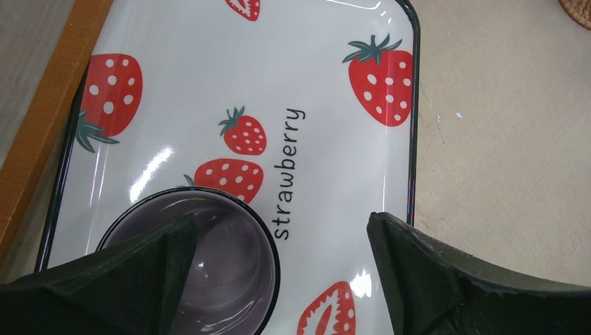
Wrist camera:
Sideways, where's the strawberry tray @ 247,99 compared to the fingertips? [inches]

1.4 inches to the left

Along the gripper's pointing direction, would the strawberry tray @ 247,99 lie beyond a 10 inches advance? Write 1 for yes and 0 for no.

0

